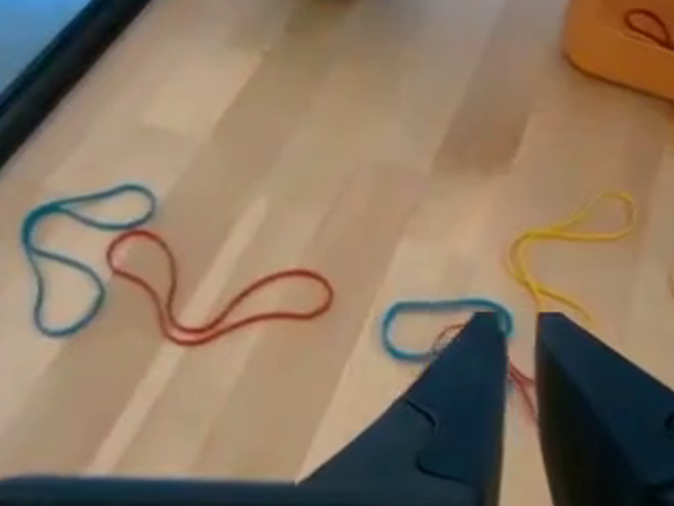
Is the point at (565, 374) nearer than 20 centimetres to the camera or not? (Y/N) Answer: Y
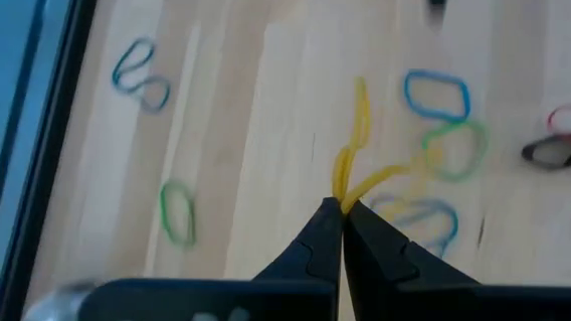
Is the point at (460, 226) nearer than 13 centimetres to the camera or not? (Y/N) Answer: N
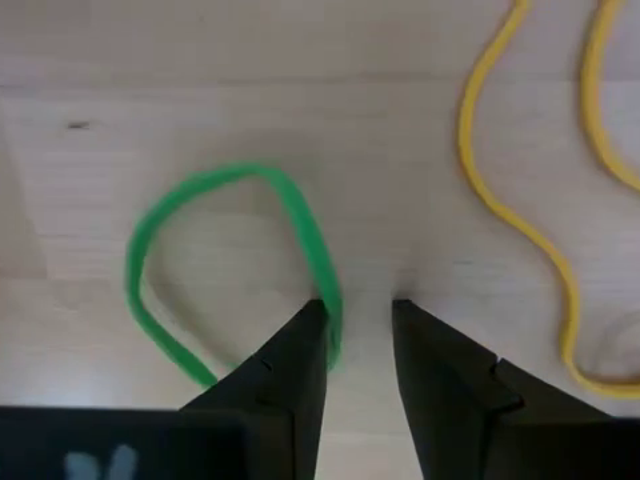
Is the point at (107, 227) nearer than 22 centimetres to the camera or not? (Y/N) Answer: Y
